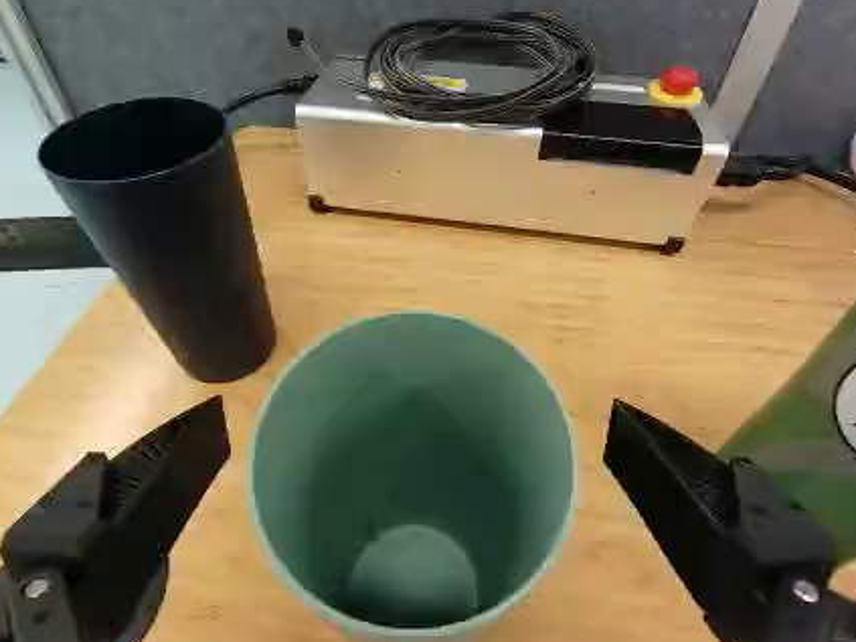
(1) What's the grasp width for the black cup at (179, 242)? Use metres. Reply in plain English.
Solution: To grasp the black cup at (179, 242), the gripper must open about 0.078 m.
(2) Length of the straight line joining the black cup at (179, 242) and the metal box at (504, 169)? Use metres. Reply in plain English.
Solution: Between the black cup at (179, 242) and the metal box at (504, 169), the distance is 0.265 m.
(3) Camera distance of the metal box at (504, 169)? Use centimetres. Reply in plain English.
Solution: The metal box at (504, 169) appears at a camera distance of 40.4 cm.
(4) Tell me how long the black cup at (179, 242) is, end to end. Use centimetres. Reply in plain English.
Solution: The span of the black cup at (179, 242) along its longest direction is 17.6 cm.
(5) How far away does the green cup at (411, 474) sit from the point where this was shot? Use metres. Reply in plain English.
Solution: The distance from the camera to the green cup at (411, 474) is 0.225 m.
